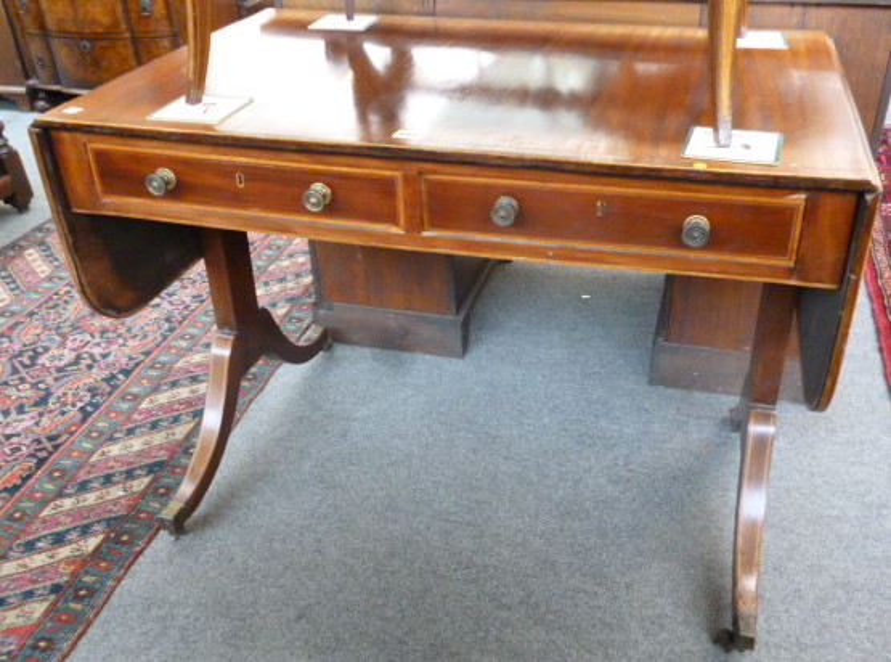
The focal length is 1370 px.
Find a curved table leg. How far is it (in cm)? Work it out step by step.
Location: (756, 457)
Endpoints: (737, 646), (776, 286)
Apparent size = √((776 − 737)² + (646 − 286)²) = 362 px
Real size ≈ 49.3 cm
Distance from the camera = focal length × real size ÷ apparent size = 1370 × 49.3 ÷ 362 = 186.6 cm
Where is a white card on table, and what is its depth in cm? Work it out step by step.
Location: (201, 110)
Endpoints: (148, 116), (249, 102)
Apparent size = √((249 − 148)² + (116 − 102)²) = 102 px
Real size ≈ 12.8 cm
Distance from the camera = focal length × real size ÷ apparent size = 1370 × 12.8 ÷ 102 = 171.9 cm
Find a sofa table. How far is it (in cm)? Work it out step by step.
Location: (476, 183)
Endpoints: (39, 151), (874, 209)
Apparent size = √((874 − 39)² + (209 − 151)²) = 837 px
Real size ≈ 102.6 cm
Distance from the camera = focal length × real size ÷ apparent size = 1370 × 102.6 ÷ 837 = 167.9 cm
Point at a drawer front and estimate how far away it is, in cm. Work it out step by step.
Location: (618, 217)
Endpoints: (426, 204), (798, 230)
Apparent size = √((798 − 426)² + (230 − 204)²) = 373 px
Real size ≈ 42.7 cm
Distance from the camera = focal length × real size ÷ apparent size = 1370 × 42.7 ÷ 373 = 156.8 cm
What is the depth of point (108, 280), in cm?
185.3
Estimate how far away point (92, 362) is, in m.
2.47
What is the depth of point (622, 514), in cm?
203.6
